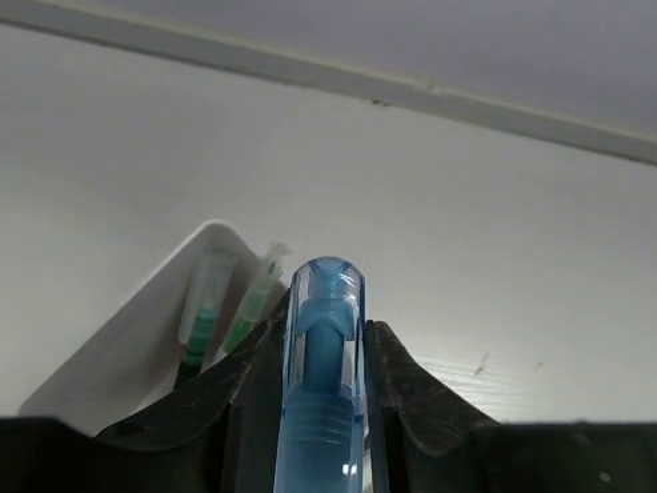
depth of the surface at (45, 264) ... 304 mm
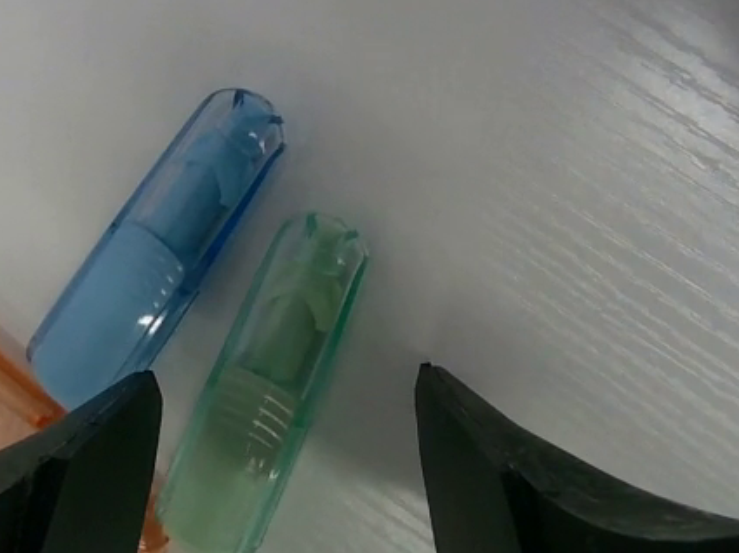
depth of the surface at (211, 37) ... 147 mm
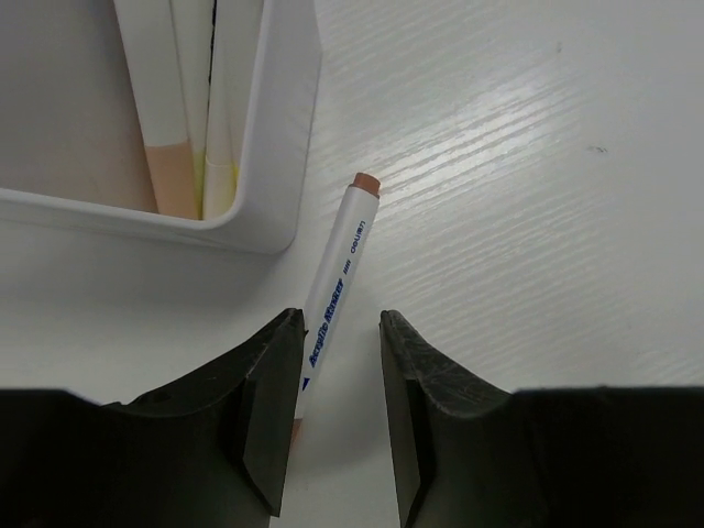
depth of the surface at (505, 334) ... 159 mm
